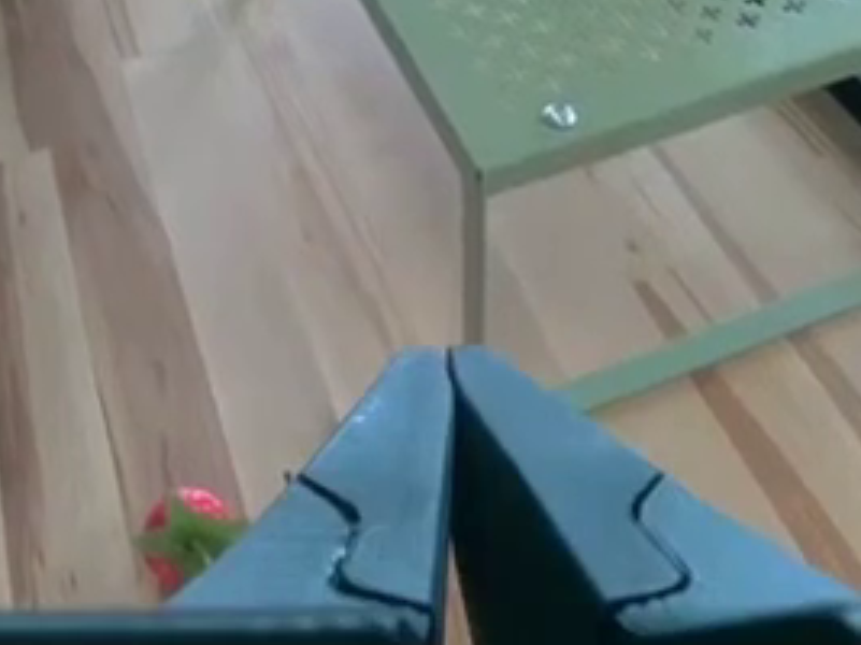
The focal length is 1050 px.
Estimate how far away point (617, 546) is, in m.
0.06
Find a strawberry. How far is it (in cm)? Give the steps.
Pixel: (191, 524)
Endpoints: (149, 568), (220, 497)
Span in the image = sqrt((220 - 149)**2 + (568 - 497)**2) = 100 px
Actual span ~ 3.6 cm
Depth = focal length * actual span / span in the image = 1050 * 3.6 / 100 = 37.8 cm
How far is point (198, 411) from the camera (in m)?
0.41
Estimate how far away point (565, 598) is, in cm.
6.5
